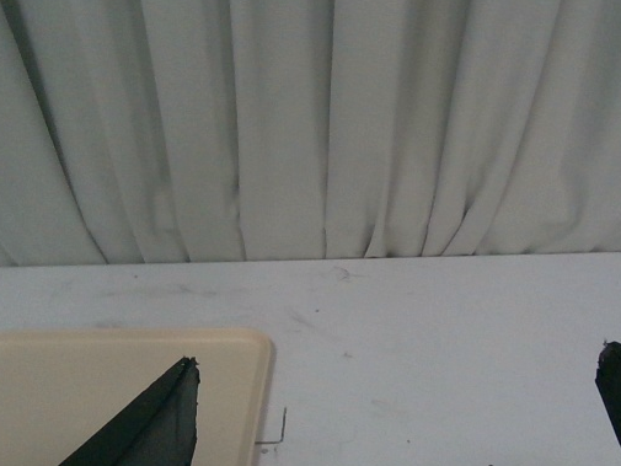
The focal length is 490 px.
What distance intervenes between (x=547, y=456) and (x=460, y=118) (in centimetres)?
32.6

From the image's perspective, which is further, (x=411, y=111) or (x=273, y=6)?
(x=411, y=111)

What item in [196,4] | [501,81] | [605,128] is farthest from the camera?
[605,128]

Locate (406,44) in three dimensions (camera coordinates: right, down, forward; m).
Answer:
(0.092, -0.179, 0.468)

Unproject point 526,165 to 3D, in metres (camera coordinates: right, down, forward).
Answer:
(0.247, -0.077, 0.545)

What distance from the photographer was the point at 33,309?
0.57 meters

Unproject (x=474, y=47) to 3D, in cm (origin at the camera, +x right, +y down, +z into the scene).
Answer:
(15.5, -17.6, 46.0)

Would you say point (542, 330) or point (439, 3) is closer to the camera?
point (439, 3)

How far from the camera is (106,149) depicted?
543mm

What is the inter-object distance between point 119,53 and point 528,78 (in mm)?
395

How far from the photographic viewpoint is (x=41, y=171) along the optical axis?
1.819 feet

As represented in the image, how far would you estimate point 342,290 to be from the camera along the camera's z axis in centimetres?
58.0

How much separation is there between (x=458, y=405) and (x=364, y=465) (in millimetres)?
104

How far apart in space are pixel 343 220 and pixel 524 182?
0.22m

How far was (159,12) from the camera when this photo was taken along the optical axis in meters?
0.45

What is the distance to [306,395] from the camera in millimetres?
437

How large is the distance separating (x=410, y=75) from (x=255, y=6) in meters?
0.16

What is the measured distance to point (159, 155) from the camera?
55.0 cm

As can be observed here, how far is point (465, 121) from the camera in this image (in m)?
0.50

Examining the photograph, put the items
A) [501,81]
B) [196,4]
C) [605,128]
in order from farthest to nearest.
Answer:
[605,128], [501,81], [196,4]

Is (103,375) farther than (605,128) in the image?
No

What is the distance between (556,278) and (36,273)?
65.6cm

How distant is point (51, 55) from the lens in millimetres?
493
